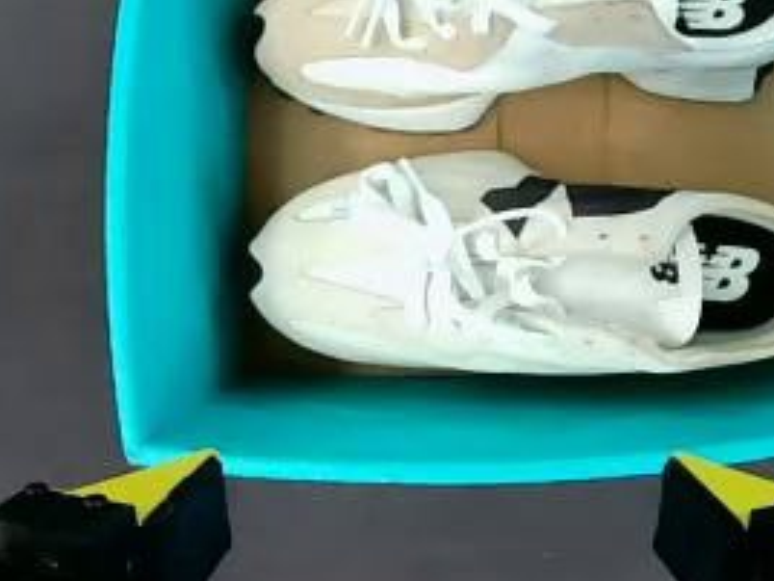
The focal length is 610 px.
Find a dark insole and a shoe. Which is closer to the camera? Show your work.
Dark insole: pixel (740, 255), depth ≈ 28.9 cm
Shoe: pixel (446, 261), depth ≈ 24.3 cm
Comparison: 24.3 < 28.9
Answer: shoe
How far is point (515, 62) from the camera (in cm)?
25.8
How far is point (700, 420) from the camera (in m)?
0.232
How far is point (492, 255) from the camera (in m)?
0.249
